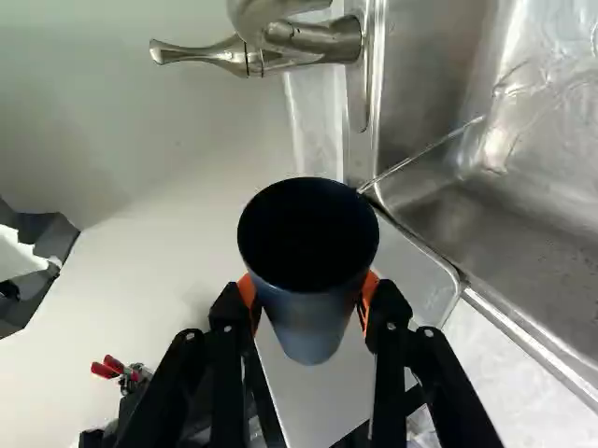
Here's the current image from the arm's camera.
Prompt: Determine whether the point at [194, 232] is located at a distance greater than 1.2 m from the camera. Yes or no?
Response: No.

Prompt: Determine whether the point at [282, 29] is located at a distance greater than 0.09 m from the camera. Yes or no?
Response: Yes.

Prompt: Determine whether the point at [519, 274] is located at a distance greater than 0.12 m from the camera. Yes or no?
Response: Yes.

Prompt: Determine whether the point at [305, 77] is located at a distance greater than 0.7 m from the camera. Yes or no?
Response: No.

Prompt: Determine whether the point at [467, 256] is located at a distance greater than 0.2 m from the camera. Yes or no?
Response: Yes.

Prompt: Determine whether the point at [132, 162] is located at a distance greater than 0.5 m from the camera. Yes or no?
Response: No.

